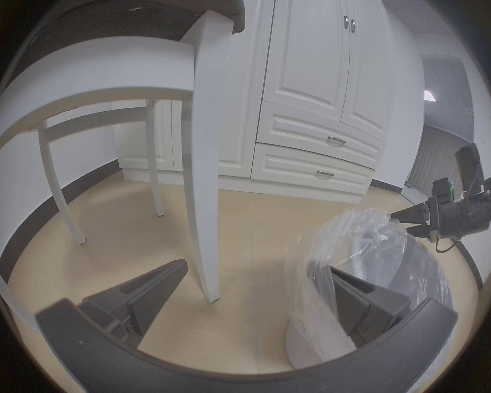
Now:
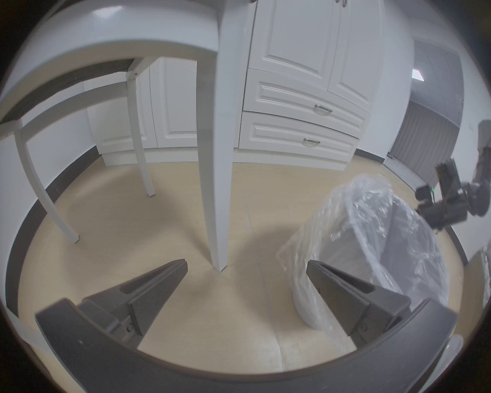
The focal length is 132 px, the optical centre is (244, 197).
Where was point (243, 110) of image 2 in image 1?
[256, 142]
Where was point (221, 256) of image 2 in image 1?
[211, 289]
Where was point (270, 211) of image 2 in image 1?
[275, 245]
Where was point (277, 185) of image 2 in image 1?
[287, 218]
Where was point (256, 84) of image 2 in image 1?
[270, 117]
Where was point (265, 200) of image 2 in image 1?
[271, 233]
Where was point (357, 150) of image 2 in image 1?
[373, 181]
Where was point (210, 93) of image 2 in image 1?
[191, 134]
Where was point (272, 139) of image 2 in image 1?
[284, 170]
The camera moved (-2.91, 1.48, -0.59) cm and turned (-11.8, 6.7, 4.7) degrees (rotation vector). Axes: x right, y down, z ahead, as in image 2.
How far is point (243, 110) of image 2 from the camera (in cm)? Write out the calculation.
Match in image 1: (256, 142)
Lens distortion: too large to triangulate
Estimated depth ≈ 51.6 cm
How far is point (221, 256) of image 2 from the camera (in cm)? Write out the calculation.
Match in image 1: (211, 289)
Lens distortion: too large to triangulate
Estimated depth ≈ 23.2 cm
